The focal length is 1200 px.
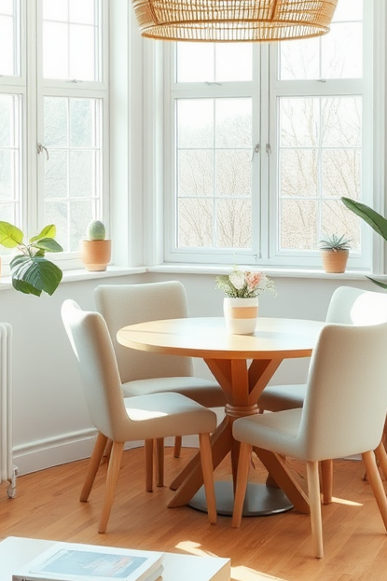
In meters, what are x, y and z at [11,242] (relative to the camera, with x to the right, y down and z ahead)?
(-0.80, -0.21, 5.21)

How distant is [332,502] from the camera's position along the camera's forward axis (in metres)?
5.18

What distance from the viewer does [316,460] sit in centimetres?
441

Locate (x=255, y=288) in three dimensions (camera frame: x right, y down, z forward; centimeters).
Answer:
(26, -1, 507)

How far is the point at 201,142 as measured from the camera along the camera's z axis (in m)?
6.17

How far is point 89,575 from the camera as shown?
2814 mm

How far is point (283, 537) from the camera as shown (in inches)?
182

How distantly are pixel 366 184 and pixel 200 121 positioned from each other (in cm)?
91

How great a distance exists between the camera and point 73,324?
15.0 ft

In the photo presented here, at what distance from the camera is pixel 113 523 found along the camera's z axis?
4.78m

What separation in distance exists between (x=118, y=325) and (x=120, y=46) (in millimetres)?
1528

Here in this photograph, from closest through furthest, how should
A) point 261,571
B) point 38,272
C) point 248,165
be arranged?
point 261,571, point 38,272, point 248,165

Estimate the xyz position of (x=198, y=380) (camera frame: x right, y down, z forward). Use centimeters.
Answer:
(2, 40, 536)

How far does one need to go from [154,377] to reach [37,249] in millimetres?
796

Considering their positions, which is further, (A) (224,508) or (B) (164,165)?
(B) (164,165)

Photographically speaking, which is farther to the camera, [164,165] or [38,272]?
[164,165]

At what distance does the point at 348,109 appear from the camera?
5939 mm

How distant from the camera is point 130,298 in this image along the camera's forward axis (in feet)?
17.9

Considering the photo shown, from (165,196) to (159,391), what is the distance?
4.65 feet

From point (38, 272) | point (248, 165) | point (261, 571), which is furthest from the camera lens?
point (248, 165)

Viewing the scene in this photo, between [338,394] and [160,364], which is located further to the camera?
[160,364]

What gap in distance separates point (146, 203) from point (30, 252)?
110 centimetres

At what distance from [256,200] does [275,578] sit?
2422 millimetres
